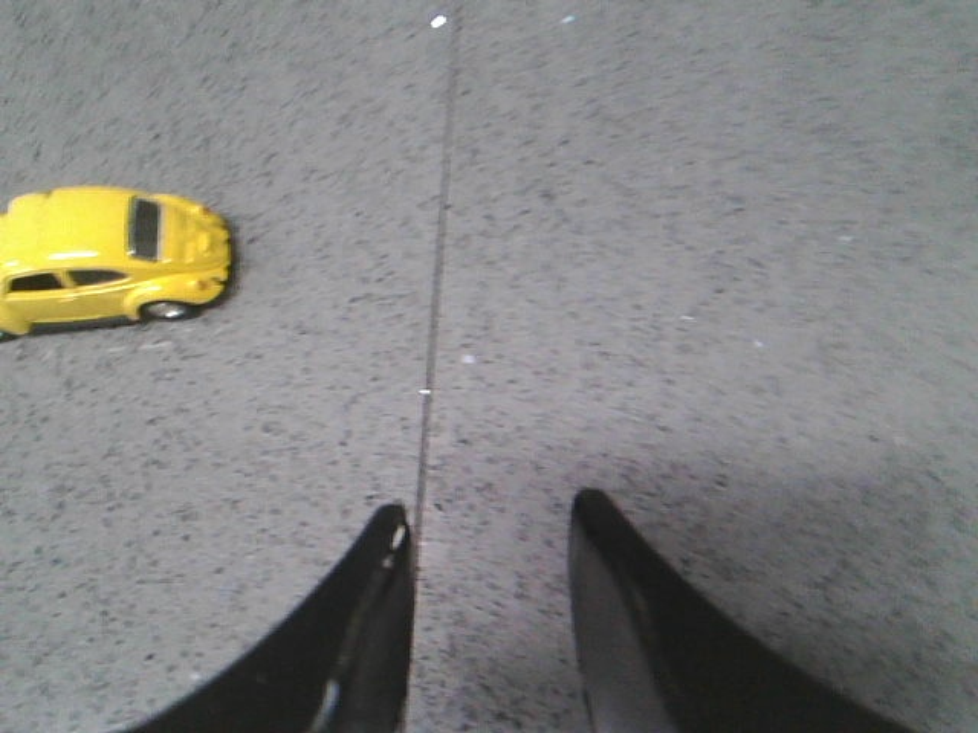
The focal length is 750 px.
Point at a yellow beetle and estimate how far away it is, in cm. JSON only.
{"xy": [89, 252], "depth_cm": 26.4}
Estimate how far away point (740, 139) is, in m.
0.316
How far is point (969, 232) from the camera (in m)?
0.294
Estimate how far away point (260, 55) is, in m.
0.345
